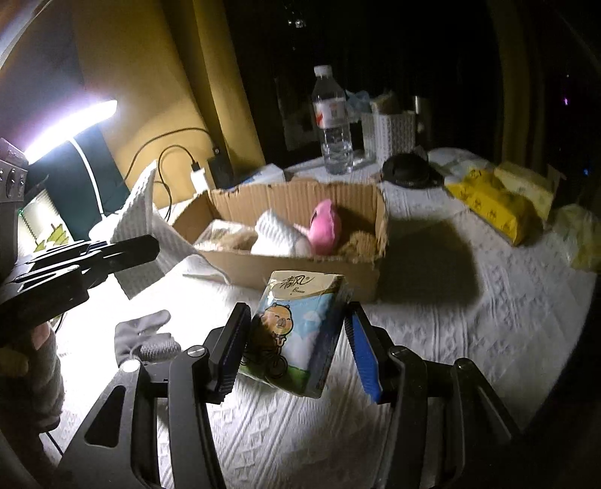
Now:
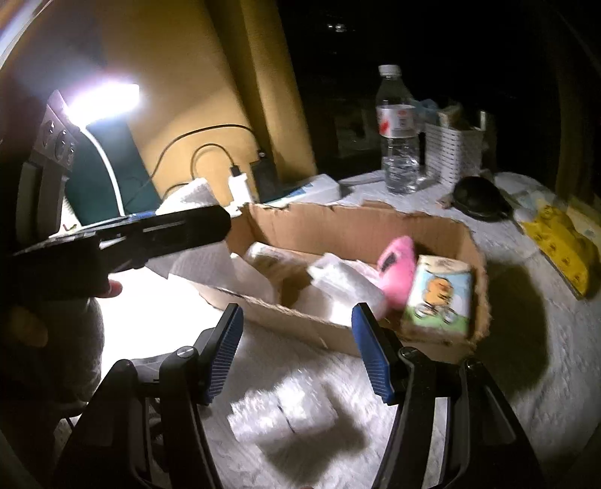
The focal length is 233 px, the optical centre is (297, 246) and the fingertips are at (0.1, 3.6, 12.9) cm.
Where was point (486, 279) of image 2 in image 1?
[386, 221]
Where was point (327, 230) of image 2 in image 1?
[269, 204]
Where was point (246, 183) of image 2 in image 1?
[205, 176]
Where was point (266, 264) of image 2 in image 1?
[221, 235]
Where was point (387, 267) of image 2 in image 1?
[312, 222]
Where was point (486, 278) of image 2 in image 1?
[386, 221]
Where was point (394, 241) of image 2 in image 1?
[319, 204]
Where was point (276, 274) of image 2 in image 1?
[228, 242]
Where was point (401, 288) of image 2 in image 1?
[323, 237]
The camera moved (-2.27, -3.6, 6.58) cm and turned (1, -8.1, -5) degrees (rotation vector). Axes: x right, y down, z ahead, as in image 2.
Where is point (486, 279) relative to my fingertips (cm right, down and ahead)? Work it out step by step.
Match in image 1: (386, 221)
Lens distortion: too large to triangulate
Depth ≈ 12.4 cm
Right of the camera ≈ 13.5 cm
Down from the camera ≈ 2.4 cm
Offset = (right, down, depth) - fingertips = (13.5, 2.4, 12.4) - (0.1, 3.6, 12.9) = (13.4, -1.2, -0.5) cm
Between the fingers? no
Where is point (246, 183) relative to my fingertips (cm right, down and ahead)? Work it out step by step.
Match in image 1: (205, 176)
Lens distortion: small
Corrected for the turn = (205, 176) rotated by (-1, 8.1, 5) degrees = (247, 177)
Disparity in y = 177 - 183 = -6 px, too small to triangulate
Depth ≈ 33.7 cm
Right of the camera ≈ -7.7 cm
Down from the camera ≈ -9.5 cm
Offset = (right, down, depth) - fingertips = (-7.7, -9.5, 33.7) - (0.1, 3.6, 12.9) = (-7.8, -13.1, 20.8) cm
Between the fingers? no
